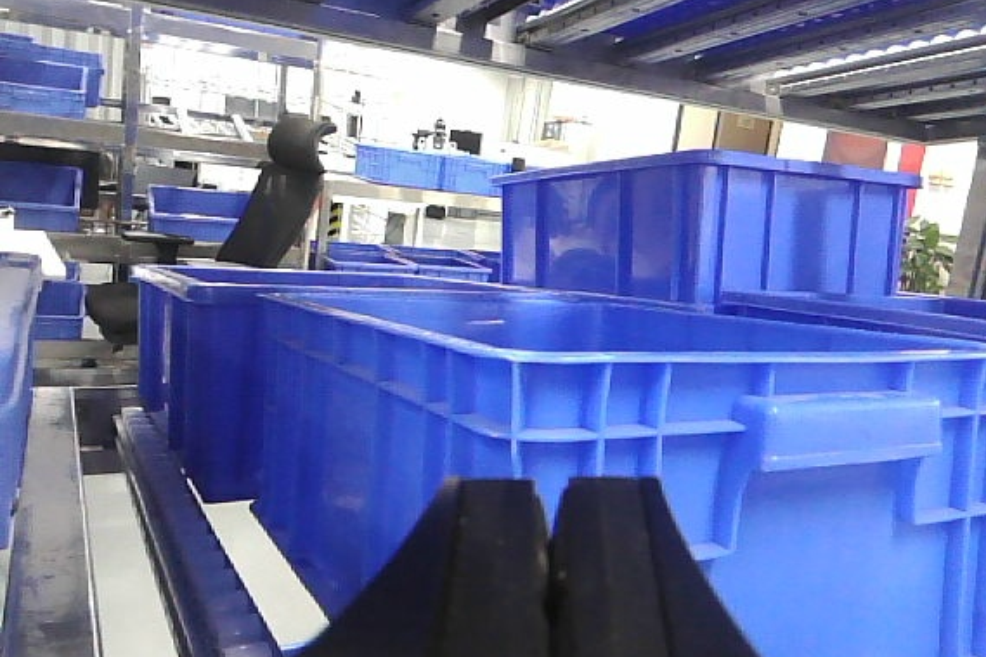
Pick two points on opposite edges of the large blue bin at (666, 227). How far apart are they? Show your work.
True size ~ 50.4 cm
Opposite edges: (503, 227), (901, 227)
Size in the image = 901 - 503 = 398 px
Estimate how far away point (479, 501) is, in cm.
10.7
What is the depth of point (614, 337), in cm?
76.6
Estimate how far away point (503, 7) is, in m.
1.056
